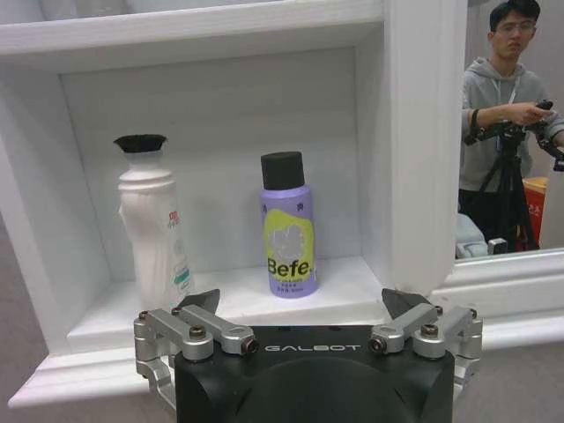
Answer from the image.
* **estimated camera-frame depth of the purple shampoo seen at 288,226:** 28.2cm.
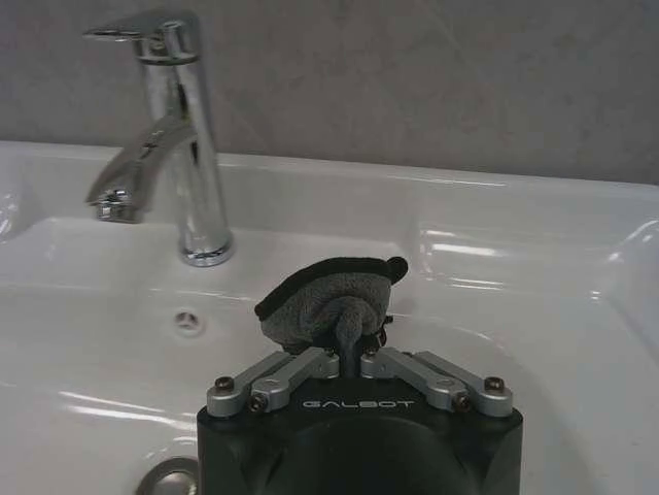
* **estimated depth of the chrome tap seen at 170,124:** 26.8cm.
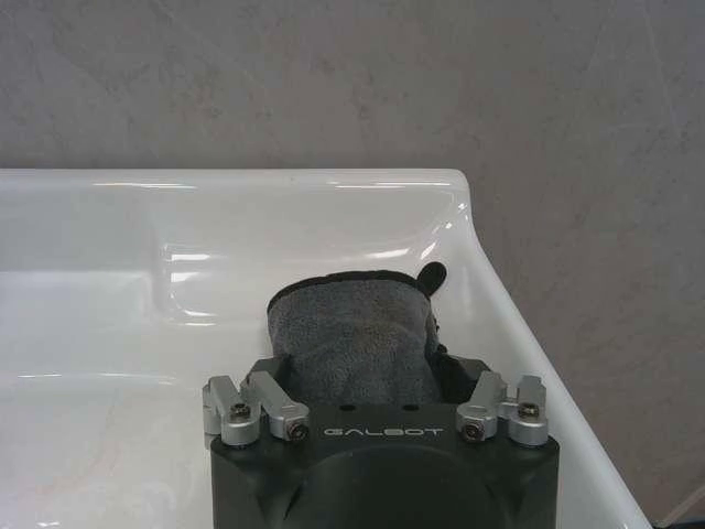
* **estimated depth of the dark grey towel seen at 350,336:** 19.5cm.
